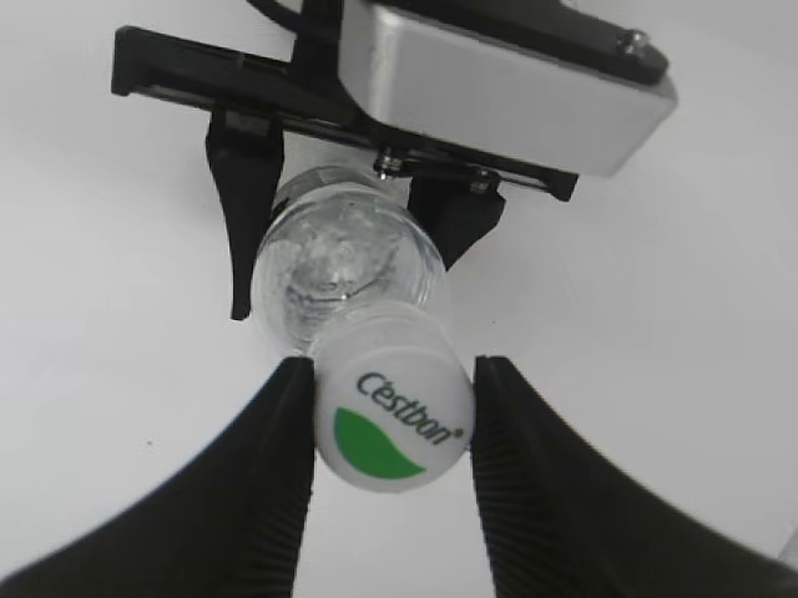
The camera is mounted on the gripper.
Give the straight-line distance between the cap seen at [392, 421] and the tool tip. Measure in cm.
=> Around 0.5cm to the cap seen at [392, 421].
